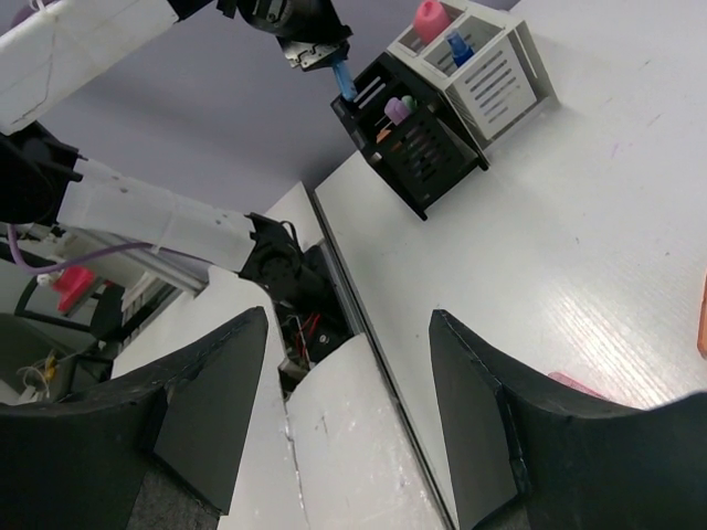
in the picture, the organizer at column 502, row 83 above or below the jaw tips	above
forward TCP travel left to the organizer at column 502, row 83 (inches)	15.6
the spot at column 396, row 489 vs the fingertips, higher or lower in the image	lower
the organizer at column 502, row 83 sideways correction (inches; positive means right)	6.4
